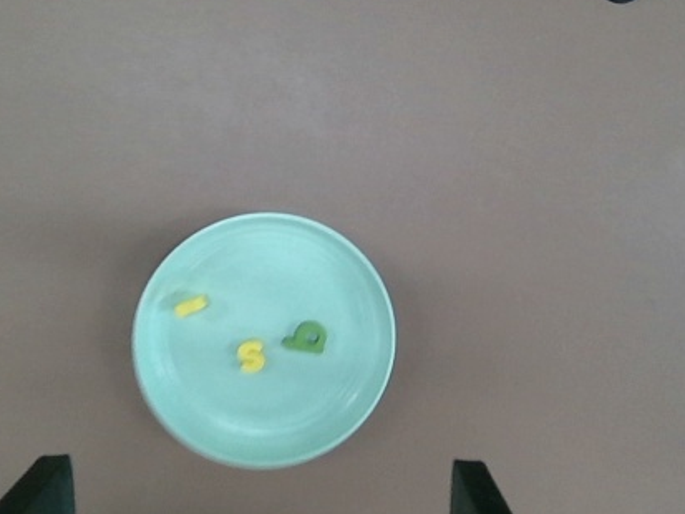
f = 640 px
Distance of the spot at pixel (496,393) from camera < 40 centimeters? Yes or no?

No

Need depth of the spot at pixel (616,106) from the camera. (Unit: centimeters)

52.5 centimeters

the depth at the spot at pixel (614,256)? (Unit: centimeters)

54.4 centimeters

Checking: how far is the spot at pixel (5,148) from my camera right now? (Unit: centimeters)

46.4 centimeters

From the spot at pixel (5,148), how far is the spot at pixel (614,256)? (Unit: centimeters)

49.0 centimeters

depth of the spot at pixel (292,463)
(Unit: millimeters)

506 millimeters

